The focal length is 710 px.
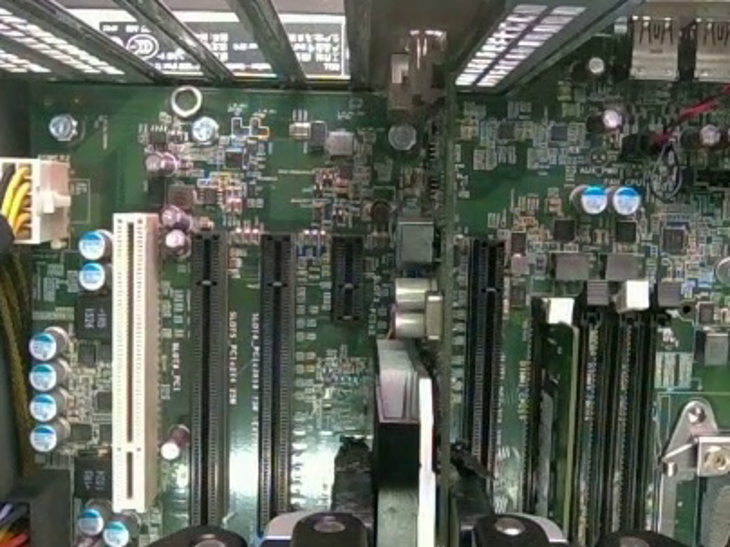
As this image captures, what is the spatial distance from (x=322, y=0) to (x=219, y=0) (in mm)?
18

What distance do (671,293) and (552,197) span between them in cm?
4.3

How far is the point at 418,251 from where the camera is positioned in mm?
195

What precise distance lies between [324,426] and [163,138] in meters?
0.10

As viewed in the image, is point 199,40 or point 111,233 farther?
point 111,233

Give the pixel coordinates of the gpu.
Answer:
(407,423)

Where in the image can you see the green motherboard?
(336, 197)

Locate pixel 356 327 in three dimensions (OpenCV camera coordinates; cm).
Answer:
(-0.2, 1.6, 21.5)

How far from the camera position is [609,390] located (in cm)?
21.6

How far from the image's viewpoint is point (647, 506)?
219 millimetres

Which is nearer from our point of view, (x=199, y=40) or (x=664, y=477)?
(x=199, y=40)

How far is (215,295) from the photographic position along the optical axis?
0.698 ft

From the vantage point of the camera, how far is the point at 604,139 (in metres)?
0.21

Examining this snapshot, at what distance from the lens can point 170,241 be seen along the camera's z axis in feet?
0.66

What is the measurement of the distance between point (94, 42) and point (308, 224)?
79 mm

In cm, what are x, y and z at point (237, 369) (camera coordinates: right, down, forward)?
(-3.8, 2.9, 21.5)

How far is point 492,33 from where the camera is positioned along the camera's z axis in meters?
0.14

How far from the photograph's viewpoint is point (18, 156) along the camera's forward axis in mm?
215
